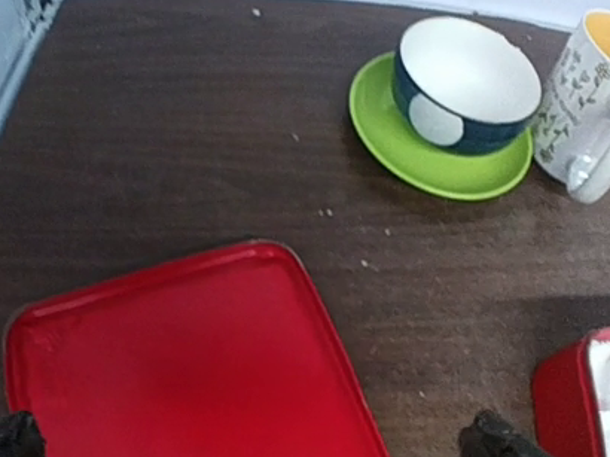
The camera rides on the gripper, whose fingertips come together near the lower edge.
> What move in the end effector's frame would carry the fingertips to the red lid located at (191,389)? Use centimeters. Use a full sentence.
Shift 3.4 centimeters to the left, 12.4 centimeters down and 13.0 centimeters forward.
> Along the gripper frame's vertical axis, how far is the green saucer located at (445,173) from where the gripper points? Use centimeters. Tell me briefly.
The gripper should go 4.4 centimeters down.
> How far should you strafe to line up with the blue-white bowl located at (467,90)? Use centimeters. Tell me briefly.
About 16.5 centimeters to the right, I think.
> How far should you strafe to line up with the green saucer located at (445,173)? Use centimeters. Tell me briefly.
About 13.8 centimeters to the right, I think.
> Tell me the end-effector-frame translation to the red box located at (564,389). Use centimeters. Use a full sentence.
The gripper should go 17.5 centimeters to the right, 10.9 centimeters down and 9.8 centimeters forward.
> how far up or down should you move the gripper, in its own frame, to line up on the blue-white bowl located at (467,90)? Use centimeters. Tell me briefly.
You need 0.9 centimeters up.
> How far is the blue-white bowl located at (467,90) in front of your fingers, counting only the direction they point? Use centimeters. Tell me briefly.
29.3 centimeters from the fingertips.
